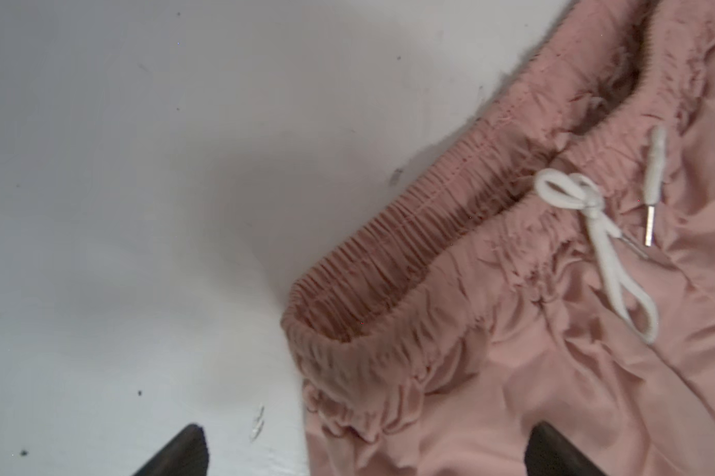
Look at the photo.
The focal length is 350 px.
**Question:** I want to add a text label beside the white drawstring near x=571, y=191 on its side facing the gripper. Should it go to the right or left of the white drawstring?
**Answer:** Left

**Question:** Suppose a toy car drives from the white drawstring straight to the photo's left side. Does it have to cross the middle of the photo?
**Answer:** Yes

